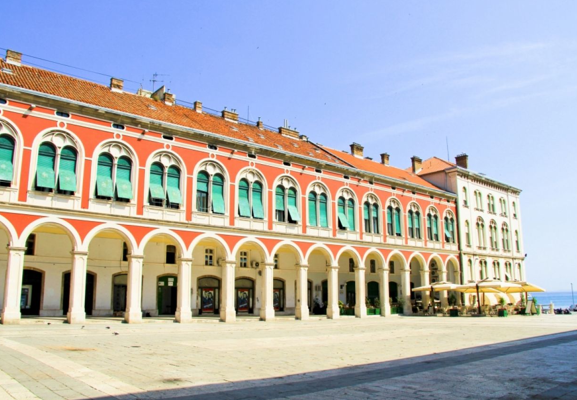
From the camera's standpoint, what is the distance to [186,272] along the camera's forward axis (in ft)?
86.6

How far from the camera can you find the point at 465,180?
47280 millimetres

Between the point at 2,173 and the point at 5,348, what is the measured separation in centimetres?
1077

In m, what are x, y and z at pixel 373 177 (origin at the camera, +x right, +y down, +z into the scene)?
(6.38, -1.68, 37.68)

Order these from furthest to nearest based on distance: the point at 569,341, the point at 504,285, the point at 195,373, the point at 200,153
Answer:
the point at 504,285 → the point at 200,153 → the point at 569,341 → the point at 195,373

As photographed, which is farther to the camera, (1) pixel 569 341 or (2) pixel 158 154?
(2) pixel 158 154

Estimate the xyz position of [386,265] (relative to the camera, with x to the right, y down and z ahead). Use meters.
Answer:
(7.30, 4.89, 37.50)

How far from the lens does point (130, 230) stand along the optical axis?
976 inches

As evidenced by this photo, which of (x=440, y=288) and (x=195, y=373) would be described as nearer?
(x=195, y=373)

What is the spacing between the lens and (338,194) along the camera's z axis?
3510cm

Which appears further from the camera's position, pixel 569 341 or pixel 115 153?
pixel 115 153

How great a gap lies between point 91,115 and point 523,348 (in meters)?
20.9

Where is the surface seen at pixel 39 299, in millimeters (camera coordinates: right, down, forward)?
(-12885, 5128, 25811)

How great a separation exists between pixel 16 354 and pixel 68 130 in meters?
13.9

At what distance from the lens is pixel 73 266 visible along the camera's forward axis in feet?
74.8

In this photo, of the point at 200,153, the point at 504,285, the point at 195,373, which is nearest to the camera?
the point at 195,373

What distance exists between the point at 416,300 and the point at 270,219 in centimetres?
1855

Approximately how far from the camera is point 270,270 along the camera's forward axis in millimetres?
30265

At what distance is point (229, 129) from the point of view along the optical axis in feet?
107

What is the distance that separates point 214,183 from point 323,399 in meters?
21.6

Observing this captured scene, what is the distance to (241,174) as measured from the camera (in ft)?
97.7

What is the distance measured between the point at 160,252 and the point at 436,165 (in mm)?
30663

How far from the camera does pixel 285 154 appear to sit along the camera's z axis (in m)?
31.8
